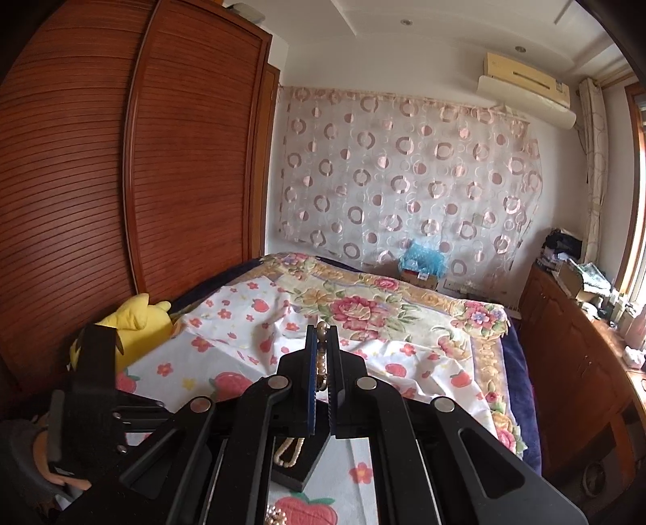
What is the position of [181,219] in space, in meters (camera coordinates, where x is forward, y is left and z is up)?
(0.919, 0.595, 0.225)

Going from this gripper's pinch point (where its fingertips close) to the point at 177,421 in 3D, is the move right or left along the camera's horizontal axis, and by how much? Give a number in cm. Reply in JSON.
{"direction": "left", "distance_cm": 4.4}

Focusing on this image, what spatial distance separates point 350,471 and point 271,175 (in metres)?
2.343

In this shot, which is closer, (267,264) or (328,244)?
(267,264)

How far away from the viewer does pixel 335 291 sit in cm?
128.7

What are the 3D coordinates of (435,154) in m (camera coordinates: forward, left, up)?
(1.621, -0.875, 0.903)

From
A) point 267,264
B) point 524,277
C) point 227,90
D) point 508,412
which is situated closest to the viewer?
point 508,412

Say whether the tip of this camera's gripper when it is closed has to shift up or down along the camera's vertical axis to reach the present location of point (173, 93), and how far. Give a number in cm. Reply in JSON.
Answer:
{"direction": "up", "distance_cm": 72.2}

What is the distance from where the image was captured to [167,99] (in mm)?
630

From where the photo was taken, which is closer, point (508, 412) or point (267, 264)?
point (508, 412)

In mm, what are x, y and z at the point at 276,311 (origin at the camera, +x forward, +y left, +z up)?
(1042, 194, -168)

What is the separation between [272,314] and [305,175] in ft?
4.887

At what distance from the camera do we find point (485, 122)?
1335 mm

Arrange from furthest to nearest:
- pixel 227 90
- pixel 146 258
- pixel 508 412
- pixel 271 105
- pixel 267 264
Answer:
1. pixel 271 105
2. pixel 267 264
3. pixel 227 90
4. pixel 146 258
5. pixel 508 412

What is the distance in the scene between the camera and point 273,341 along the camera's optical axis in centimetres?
80.3

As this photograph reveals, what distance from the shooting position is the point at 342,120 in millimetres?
1787

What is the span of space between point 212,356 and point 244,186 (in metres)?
1.040

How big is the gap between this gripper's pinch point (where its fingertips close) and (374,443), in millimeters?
72

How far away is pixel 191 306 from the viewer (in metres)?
0.890

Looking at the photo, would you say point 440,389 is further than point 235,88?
No

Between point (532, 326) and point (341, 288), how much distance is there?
150.4 cm

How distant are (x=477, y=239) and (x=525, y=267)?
0.523 m

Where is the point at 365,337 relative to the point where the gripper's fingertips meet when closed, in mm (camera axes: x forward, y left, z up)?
(837, -173, -225)

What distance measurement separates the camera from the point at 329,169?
1991 millimetres

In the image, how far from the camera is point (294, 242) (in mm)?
2364

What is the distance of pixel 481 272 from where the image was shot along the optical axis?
1732 millimetres

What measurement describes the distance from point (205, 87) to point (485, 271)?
7.245 feet
